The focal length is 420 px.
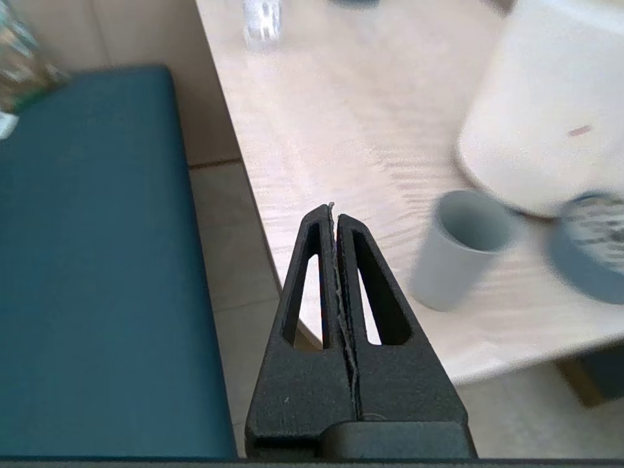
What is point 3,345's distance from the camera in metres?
0.674

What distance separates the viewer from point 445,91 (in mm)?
762

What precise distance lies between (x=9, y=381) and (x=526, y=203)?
802 millimetres

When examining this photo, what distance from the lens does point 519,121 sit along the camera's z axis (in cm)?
49.5

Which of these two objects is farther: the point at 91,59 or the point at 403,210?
the point at 91,59

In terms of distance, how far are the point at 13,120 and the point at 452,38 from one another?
106.5 cm

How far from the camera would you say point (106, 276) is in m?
0.775

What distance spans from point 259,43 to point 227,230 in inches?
29.71

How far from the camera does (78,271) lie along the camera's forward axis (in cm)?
77.8

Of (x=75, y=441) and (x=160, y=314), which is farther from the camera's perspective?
(x=160, y=314)

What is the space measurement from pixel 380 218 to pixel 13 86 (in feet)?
3.335

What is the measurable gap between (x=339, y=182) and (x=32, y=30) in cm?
102.7

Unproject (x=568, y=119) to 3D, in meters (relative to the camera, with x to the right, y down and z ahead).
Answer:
(0.271, -0.122, 0.460)

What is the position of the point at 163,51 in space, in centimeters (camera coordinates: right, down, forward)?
(-44.1, -54.0, 123.1)

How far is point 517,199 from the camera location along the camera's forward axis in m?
0.546

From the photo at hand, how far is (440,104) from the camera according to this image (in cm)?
73.3

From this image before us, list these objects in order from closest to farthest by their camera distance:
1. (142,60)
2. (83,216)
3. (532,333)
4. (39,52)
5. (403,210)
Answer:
(532,333) → (403,210) → (83,216) → (39,52) → (142,60)

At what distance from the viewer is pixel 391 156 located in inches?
24.75

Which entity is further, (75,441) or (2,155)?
(2,155)

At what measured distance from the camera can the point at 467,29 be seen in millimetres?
926

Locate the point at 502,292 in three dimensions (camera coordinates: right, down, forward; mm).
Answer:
(215, 66, 487)

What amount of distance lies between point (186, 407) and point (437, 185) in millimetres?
505

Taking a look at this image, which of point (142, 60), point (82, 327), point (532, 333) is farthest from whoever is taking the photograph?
point (142, 60)
